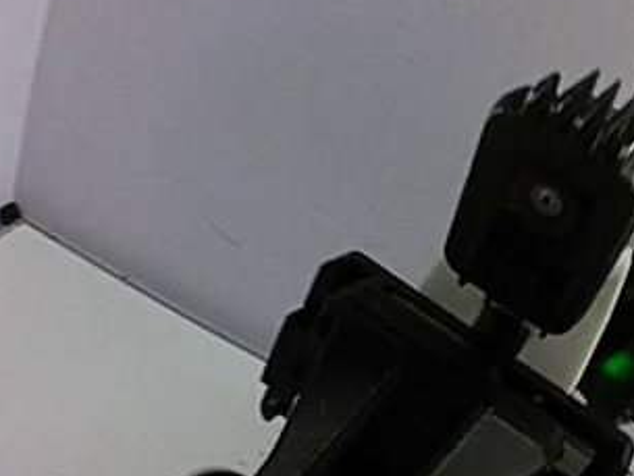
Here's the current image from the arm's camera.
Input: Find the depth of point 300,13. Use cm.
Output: 68.6
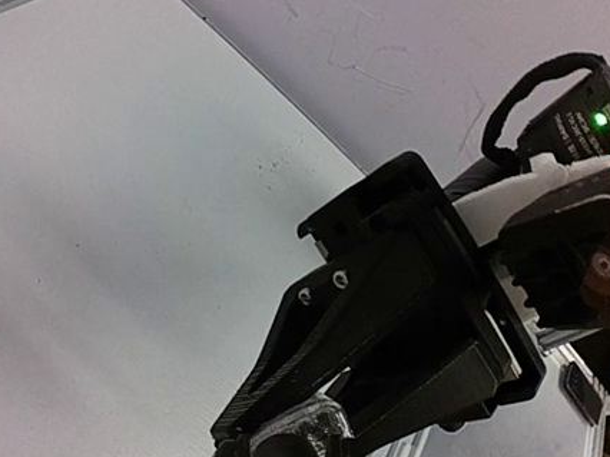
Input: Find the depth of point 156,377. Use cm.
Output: 45.0
